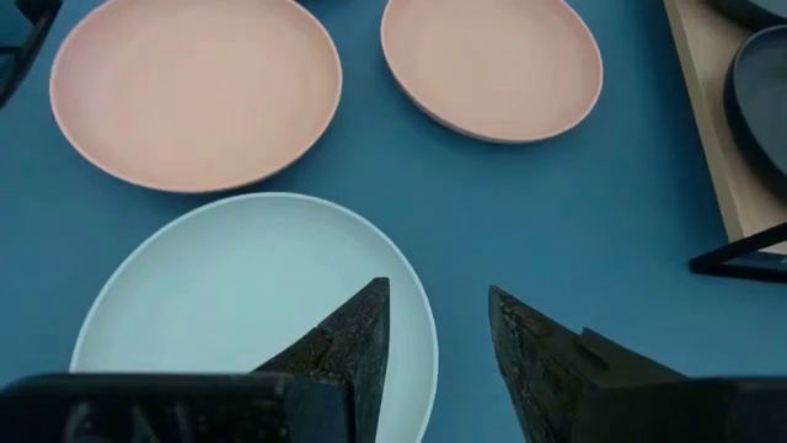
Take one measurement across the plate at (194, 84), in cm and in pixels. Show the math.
Actual span ≈ 18.8 cm
Opposite edges: (51, 95), (338, 95)
Span in pixels = 338 − 51 = 287 px
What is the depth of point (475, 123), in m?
0.317
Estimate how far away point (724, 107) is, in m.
0.293
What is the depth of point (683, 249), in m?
0.313
